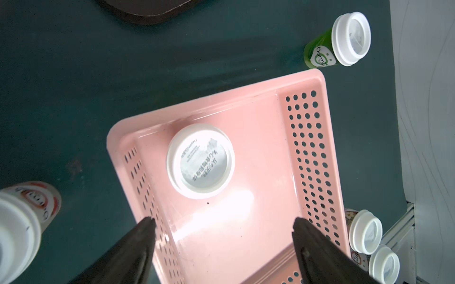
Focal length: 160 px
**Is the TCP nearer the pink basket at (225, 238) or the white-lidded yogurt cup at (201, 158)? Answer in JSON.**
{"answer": "white-lidded yogurt cup"}

